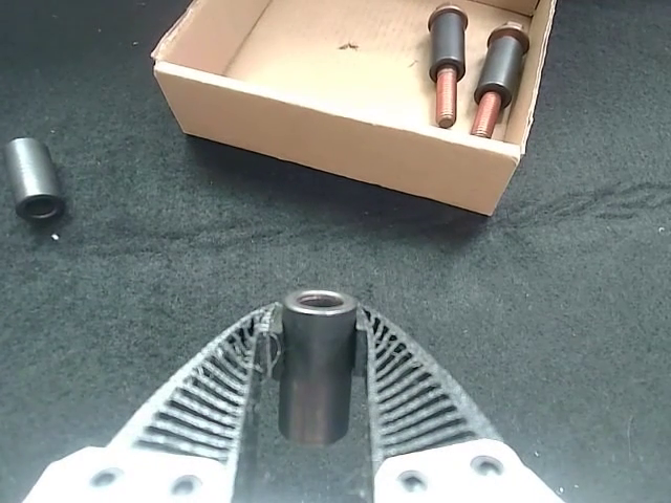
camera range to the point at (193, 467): 75 millimeters
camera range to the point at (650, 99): 249 millimeters
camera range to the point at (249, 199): 224 millimeters
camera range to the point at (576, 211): 217 millimeters
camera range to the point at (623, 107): 247 millimeters
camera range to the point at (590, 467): 166 millimeters
